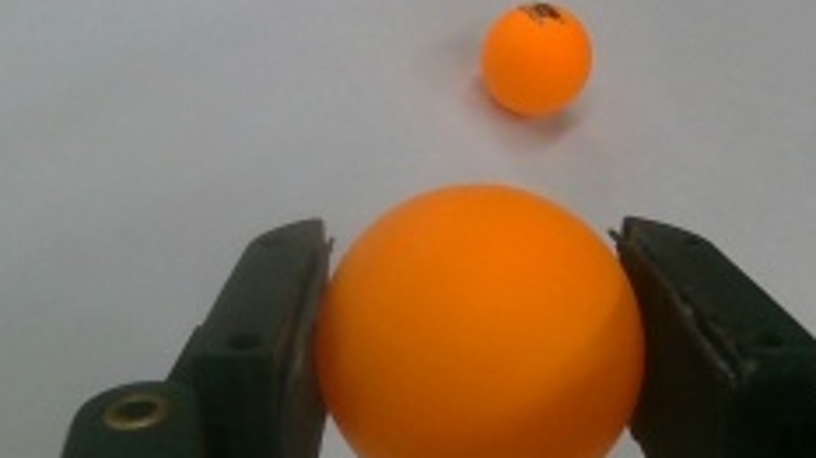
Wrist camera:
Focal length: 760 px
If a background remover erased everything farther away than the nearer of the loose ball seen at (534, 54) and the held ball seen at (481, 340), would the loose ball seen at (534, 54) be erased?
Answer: yes
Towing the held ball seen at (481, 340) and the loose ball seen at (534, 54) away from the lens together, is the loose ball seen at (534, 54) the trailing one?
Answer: no
